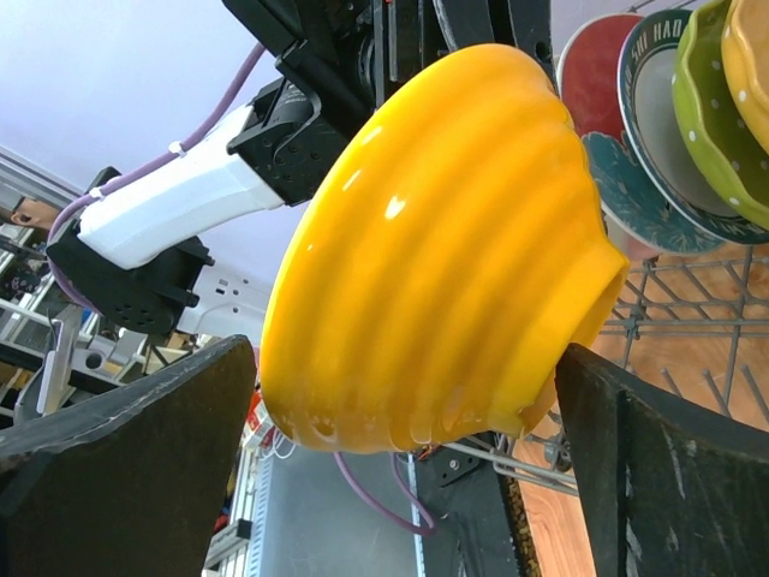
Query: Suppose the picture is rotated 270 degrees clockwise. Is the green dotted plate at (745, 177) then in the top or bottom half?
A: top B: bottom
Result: A
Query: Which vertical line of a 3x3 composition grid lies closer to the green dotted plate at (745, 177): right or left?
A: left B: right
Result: B
